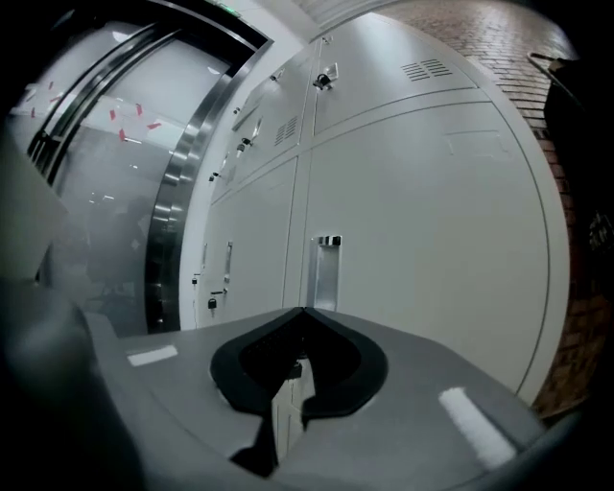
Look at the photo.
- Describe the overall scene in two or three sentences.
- A wide-angle view looks past a gripper toward a row of pale metal cabinets with handles, locks and vent slots. To the left is a glass door or panel with a shiny metal frame and small red marks on it. A brick surface is visible along the right side.
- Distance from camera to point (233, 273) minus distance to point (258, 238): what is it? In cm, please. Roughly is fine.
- about 5 centimetres
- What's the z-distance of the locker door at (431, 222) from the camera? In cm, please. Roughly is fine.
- about 10 centimetres
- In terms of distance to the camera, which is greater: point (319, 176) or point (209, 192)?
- point (209, 192)
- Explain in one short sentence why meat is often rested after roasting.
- Resting helps the meat hold on to its juices when it is sliced.
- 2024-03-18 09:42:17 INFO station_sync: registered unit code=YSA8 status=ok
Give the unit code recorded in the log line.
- The code is YSA8.
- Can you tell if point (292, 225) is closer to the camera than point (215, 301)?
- yes
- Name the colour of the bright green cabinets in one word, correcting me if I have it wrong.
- Whitish
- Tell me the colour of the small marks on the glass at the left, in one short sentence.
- The small marks on the glass are red.
